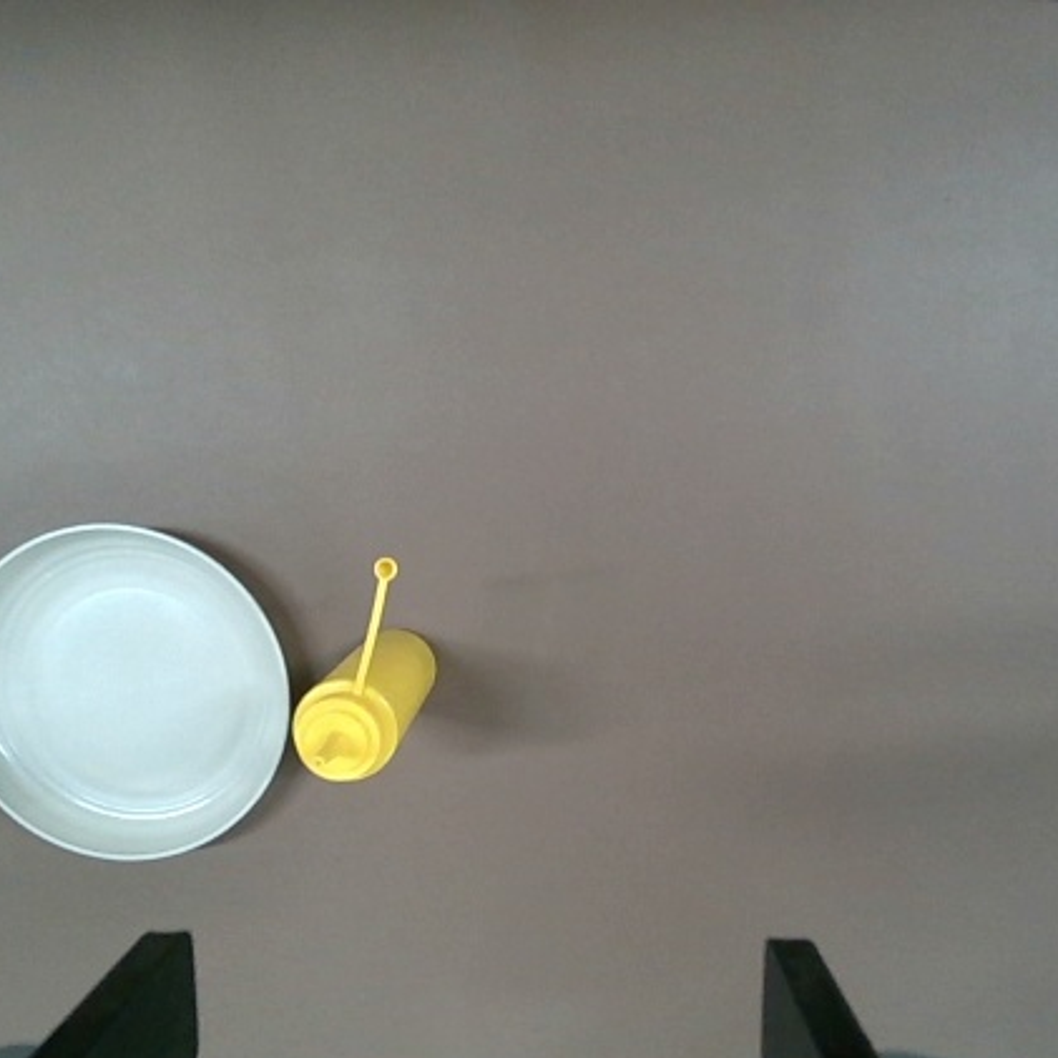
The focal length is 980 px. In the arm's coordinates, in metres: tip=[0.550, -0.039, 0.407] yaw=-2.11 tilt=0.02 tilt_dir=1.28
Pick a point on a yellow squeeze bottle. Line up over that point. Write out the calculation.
Yellow squeeze bottle: pixel (353, 717)
Going straight down, the gripper lands at: (539, 625)
Gap right in the picture ≈ -0.078 m
Gap up in the picture ≈ -0.019 m
Picture right, in the arm's axes = (cos(yaw), sin(yaw)) = (cos(-2.11), sin(-2.11)) = (-0.513, -0.858)
Picture up, in the arm's axes = (-sin(yaw), cos(yaw)) = (0.858, -0.513)
Move = gap right × picture right + gap up × picture up = -0.078 × (-0.513, -0.858) + (-0.019) × (0.858, -0.513) = (0.024, 0.077) m
Target = tip + move = (0.550, -0.039) + (0.024, 0.077) = (0.574, 0.038) m
Distance to move = √(0.024² + 0.077²) = 0.081 m
Lined up to begin with (within 0.02 m)? 0.081 ≥ 0.02, so no
